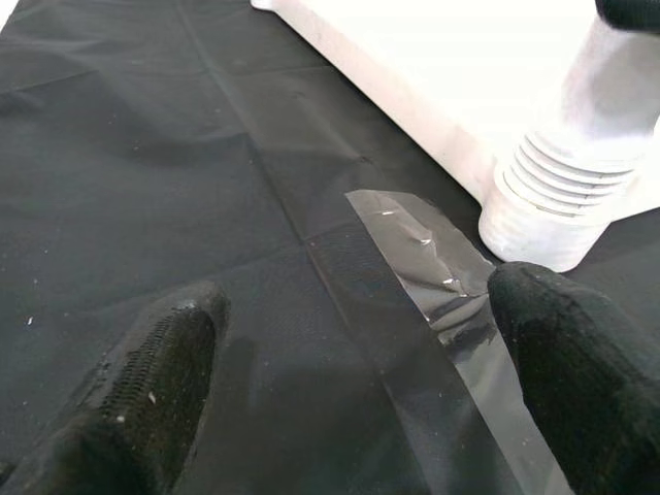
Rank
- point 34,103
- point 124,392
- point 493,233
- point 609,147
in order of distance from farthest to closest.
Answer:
point 34,103 > point 493,233 > point 609,147 > point 124,392

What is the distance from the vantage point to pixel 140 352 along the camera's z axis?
0.228 feet

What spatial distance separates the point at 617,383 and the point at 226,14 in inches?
17.42

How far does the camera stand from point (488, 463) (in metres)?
0.12

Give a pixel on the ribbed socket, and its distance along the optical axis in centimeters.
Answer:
[547, 196], 15.0 centimeters

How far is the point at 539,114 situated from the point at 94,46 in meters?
0.34

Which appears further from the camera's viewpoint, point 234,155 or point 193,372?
point 234,155

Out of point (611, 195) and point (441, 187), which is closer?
point (611, 195)

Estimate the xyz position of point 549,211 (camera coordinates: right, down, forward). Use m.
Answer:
(0.079, -0.013, 0.154)

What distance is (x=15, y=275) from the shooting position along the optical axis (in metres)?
0.17

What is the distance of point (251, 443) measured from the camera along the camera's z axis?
0.421ft

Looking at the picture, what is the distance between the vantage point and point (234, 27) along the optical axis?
37.6 cm

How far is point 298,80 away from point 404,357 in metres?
0.23

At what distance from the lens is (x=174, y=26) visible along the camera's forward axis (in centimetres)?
37.1

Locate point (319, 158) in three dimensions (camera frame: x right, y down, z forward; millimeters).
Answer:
(-8, -49, 231)

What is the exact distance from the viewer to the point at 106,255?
0.576 feet

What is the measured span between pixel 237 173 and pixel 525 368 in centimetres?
17.4

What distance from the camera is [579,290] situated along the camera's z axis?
0.254ft
